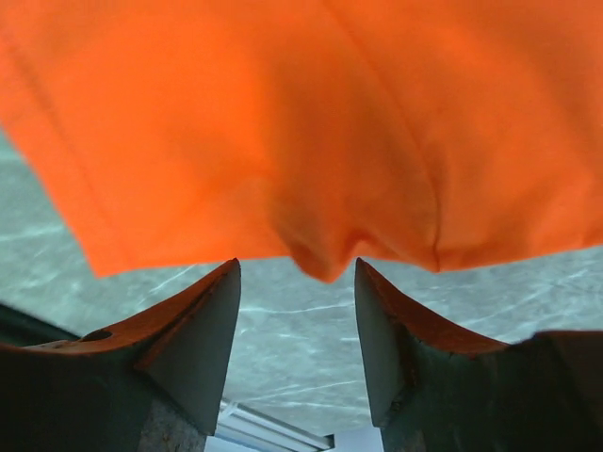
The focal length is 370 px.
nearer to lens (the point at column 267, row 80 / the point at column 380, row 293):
the point at column 380, row 293
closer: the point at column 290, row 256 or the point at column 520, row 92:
the point at column 520, row 92
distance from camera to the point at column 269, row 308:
233 mm
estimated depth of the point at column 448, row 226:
185 mm
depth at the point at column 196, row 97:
134 mm
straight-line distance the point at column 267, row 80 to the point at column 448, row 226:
114 mm
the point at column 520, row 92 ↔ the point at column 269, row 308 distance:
175 mm
